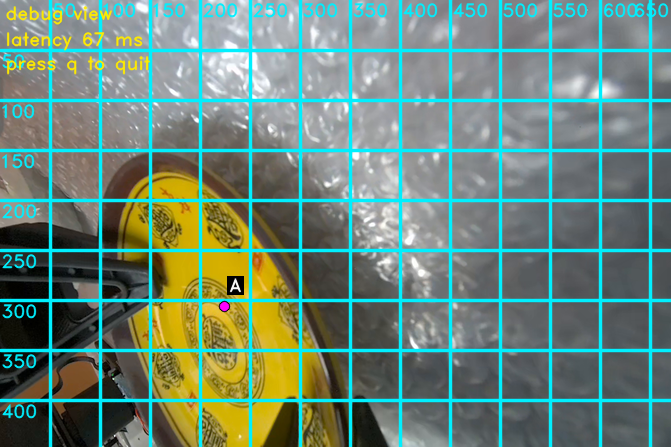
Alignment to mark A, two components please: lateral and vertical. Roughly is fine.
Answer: Left: 5 centimetres and up: 1 centimetre.
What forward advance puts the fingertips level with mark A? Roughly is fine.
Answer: Approx. 4 centimetres.
